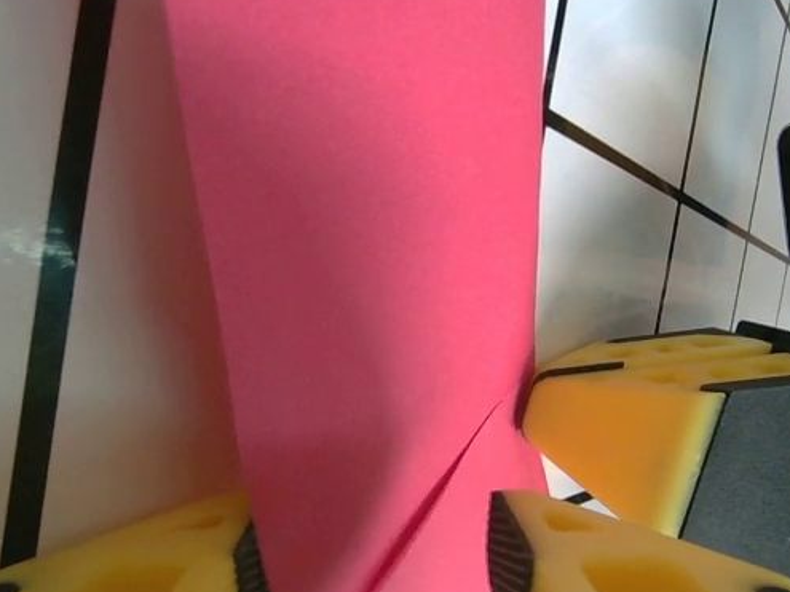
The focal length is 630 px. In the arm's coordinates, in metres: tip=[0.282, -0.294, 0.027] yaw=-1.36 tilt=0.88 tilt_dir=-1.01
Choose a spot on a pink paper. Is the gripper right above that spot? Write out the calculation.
Pink paper: at (356, 43)
Where the gripper would land: (340, 495)
Gap right in the picture ≈ 0.008 m
Gap up in the picture ≈ 0.070 m
Picture right, in the arm's axes = (cos(yaw), sin(yaw)) = (cos(-1.36), sin(-1.36)) = (0.209, -0.978)
Picture up, in the arm's axes = (-sin(yaw), cos(yaw)) = (0.978, 0.209)
Move = gap right · picture right + gap up · picture up = 0.008 · (0.209, -0.978) + 0.070 · (0.978, 0.209) = (0.070, 0.007) m
New position = tip + move = (0.282, -0.294) + (0.070, 0.007) = (0.352, -0.287) m
Distance to move = √(0.070² + 0.007²) = 0.070 m
Lined up (within 0.02 m)? 0.070 ≥ 0.02, so no
